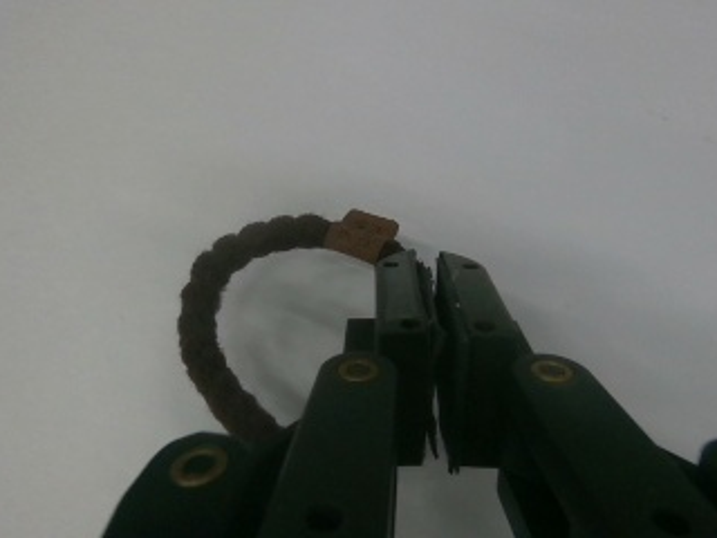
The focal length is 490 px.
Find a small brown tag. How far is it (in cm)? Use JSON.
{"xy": [364, 232], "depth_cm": 10.0}
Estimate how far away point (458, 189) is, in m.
0.16
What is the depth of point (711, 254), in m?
0.15
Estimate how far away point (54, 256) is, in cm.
14.7
